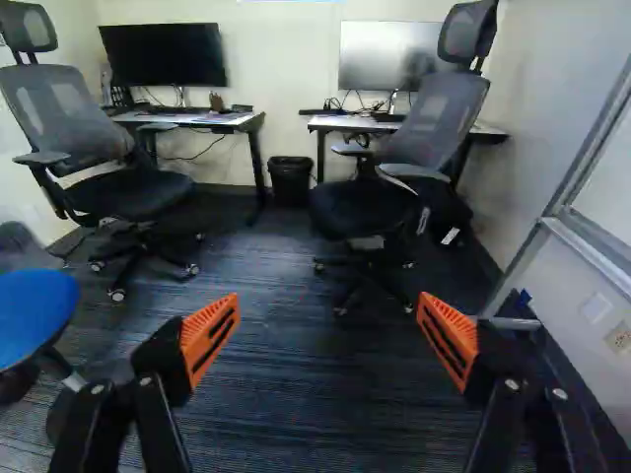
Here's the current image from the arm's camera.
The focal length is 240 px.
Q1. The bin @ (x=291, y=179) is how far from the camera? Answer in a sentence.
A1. The camera is separated from the bin @ (x=291, y=179) by 77.8 in.

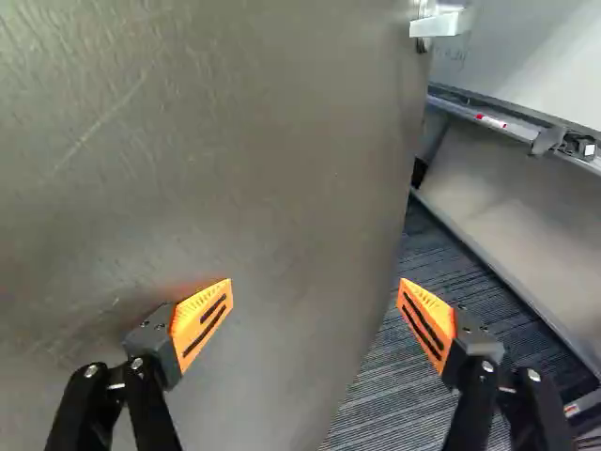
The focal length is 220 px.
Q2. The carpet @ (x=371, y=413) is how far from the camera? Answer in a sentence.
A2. The camera is separated from the carpet @ (x=371, y=413) by 31.4 in.

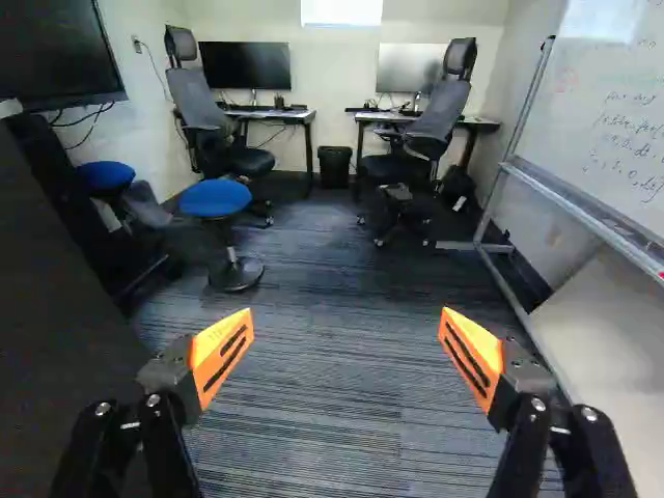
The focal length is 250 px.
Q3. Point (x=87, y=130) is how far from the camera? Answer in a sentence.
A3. The camera is separated from point (x=87, y=130) by 58.5 in.

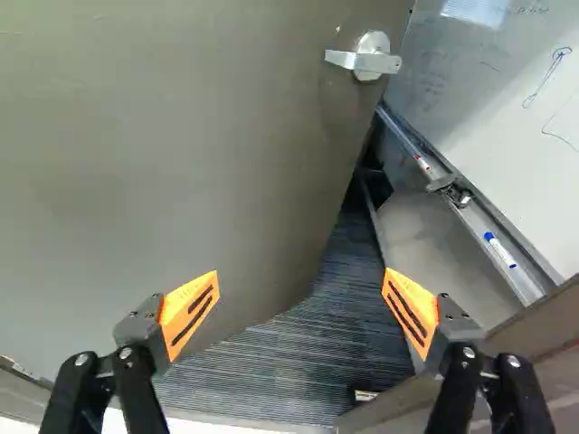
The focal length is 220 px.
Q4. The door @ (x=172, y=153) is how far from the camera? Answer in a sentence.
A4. The camera is separated from the door @ (x=172, y=153) by 14.8 in.

